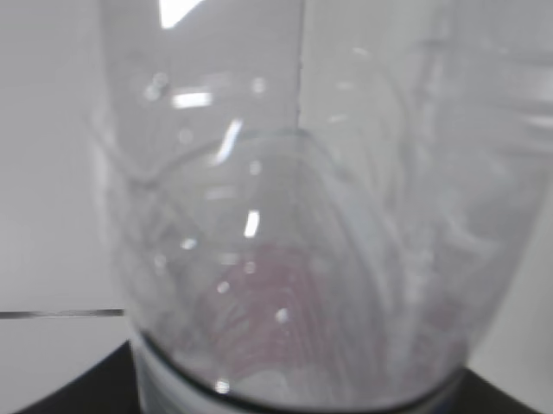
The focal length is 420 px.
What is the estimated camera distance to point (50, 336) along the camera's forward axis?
381mm

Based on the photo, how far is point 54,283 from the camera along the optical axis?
36.8cm

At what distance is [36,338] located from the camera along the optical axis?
0.38 m
